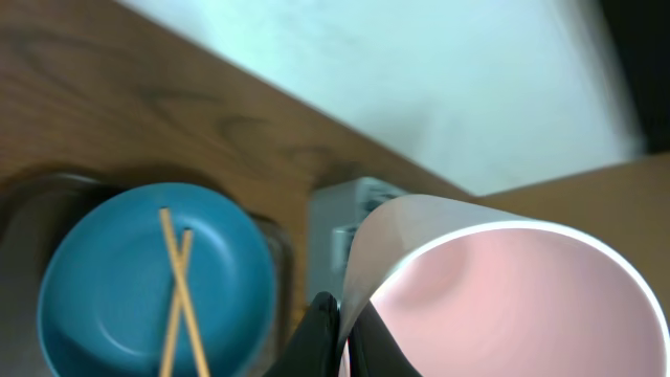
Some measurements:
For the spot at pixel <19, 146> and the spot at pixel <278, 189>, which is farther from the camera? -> spot at pixel <278, 189>
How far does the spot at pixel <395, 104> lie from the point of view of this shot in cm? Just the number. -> 56.8
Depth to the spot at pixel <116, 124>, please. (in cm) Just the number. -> 35.0
